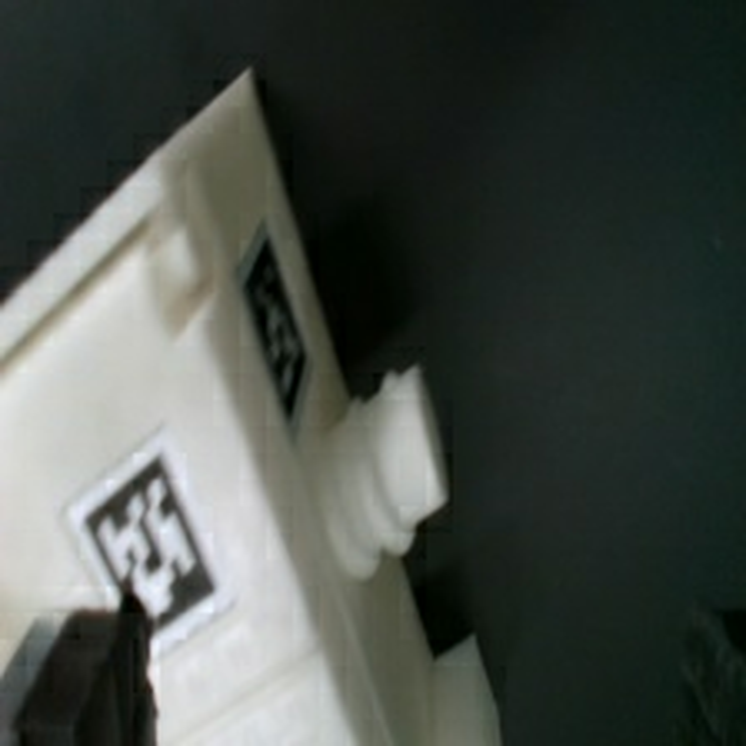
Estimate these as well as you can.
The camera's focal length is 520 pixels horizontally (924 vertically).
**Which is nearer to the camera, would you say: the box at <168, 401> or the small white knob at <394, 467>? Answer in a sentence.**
Comparing the box at <168, 401> with the small white knob at <394, 467>, the nearer to the camera is the box.

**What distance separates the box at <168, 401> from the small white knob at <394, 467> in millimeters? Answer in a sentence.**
The 3D distance between the box at <168, 401> and the small white knob at <394, 467> comes to 49 millimetres.

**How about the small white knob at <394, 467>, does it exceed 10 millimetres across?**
Yes

